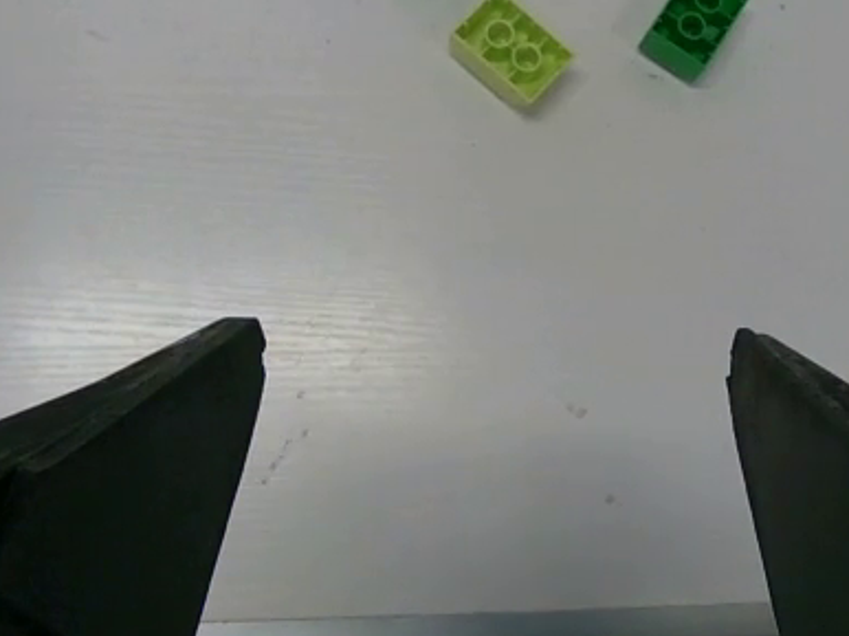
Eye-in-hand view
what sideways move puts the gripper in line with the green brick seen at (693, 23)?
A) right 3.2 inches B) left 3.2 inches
A

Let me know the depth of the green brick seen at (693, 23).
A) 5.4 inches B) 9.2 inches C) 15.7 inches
C

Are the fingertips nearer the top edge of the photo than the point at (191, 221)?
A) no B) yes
A

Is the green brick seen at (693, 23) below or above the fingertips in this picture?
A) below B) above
B

